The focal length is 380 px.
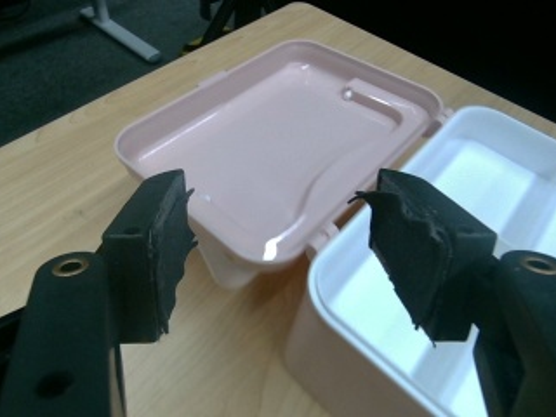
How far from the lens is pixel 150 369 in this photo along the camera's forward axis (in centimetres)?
26.7

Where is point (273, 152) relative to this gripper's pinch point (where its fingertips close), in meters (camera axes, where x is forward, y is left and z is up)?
(0.183, 0.002, 0.039)

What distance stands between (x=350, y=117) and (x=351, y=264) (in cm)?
14.7

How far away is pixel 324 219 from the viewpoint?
0.794ft

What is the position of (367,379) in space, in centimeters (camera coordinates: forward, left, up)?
(18.3, -4.3, -8.2)

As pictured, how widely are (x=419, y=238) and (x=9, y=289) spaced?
0.323 meters

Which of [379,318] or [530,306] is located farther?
[379,318]

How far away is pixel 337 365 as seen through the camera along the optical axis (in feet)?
0.653

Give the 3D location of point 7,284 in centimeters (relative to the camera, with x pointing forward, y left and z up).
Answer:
(28.9, 21.8, -6.1)

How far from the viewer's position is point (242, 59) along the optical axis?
0.519 meters

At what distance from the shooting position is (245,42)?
0.547m

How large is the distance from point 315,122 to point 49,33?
177.6 cm

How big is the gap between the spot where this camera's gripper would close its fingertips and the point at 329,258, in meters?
0.099

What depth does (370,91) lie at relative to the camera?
1.083 ft

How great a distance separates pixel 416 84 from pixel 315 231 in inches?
6.63

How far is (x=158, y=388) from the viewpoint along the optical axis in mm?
261

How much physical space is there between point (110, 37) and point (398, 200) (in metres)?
1.869

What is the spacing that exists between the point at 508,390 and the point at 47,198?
14.95 inches

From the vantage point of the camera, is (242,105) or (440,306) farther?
(242,105)

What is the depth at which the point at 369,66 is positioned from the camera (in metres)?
0.334

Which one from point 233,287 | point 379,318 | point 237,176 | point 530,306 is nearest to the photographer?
point 530,306

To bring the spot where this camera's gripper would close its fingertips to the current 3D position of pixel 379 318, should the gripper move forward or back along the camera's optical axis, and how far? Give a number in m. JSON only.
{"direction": "forward", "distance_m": 0.100}

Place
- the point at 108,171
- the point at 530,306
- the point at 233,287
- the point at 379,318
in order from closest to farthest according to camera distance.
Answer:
the point at 530,306
the point at 379,318
the point at 233,287
the point at 108,171

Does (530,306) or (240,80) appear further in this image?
(240,80)

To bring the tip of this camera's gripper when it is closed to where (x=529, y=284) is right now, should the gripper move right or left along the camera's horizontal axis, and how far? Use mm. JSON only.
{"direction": "right", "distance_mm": 45}

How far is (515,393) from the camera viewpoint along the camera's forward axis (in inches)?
2.59

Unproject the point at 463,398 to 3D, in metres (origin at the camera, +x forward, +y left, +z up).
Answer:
(0.189, -0.090, -0.093)
